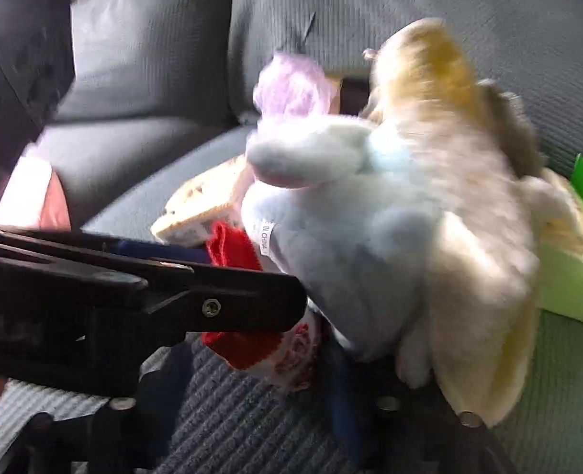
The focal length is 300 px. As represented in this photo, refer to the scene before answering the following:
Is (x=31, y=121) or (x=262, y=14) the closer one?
(x=31, y=121)

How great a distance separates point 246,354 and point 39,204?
0.312 metres

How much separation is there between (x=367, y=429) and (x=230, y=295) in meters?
0.055

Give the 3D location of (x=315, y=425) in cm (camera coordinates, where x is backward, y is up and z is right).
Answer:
(-11.0, -8.1, 1.3)

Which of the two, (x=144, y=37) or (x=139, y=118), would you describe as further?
(x=139, y=118)

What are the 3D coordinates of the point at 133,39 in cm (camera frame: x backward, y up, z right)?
(-34.1, 32.4, -23.1)

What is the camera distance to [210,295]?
7.5cm

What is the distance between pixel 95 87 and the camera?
0.399m

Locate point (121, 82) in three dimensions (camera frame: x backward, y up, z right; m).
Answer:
(-0.377, 0.264, -0.264)

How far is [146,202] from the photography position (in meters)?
0.263

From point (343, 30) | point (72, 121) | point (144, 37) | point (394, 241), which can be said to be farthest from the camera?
point (72, 121)

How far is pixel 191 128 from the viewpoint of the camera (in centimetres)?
39.0

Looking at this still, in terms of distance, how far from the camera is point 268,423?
4.37 inches

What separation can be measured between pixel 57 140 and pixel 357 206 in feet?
2.001

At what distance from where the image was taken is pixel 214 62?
0.357 meters

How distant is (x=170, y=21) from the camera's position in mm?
321

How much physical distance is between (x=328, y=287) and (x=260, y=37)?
1.167 feet

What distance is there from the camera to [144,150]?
1.117ft

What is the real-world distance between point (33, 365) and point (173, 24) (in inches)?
18.04

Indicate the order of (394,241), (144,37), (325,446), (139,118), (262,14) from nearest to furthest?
1. (394,241)
2. (325,446)
3. (262,14)
4. (144,37)
5. (139,118)

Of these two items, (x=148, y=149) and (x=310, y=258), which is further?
(x=148, y=149)

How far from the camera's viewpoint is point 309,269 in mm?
88

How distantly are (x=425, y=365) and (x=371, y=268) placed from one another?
0.127ft
